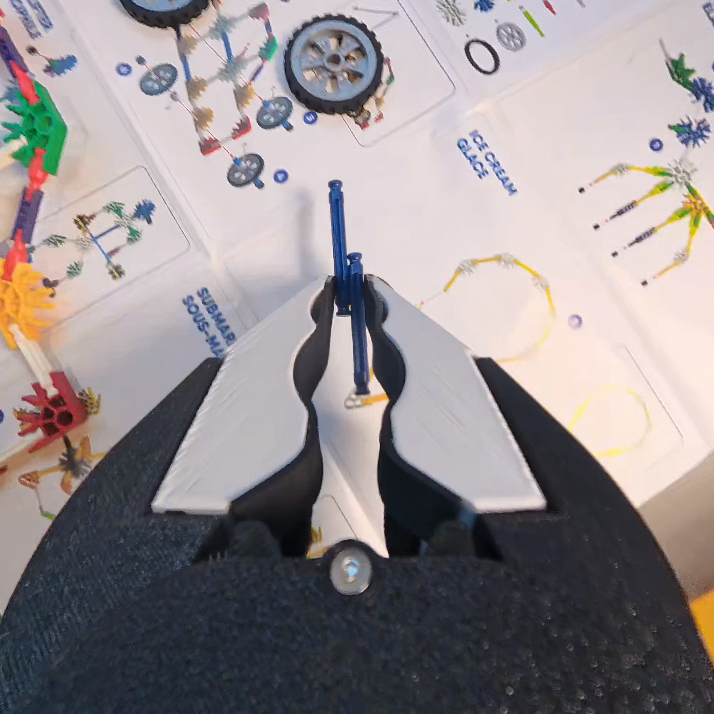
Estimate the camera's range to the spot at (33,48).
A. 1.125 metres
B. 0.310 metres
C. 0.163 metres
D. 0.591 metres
C

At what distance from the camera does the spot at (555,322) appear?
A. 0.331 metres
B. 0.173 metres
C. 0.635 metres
B

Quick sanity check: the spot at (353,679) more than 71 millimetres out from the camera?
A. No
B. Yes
A

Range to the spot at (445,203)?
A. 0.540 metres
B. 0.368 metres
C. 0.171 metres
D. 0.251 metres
C

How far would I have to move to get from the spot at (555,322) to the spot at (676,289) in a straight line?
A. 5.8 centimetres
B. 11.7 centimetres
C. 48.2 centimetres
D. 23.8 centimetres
A

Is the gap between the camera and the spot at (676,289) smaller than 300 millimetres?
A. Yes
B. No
A

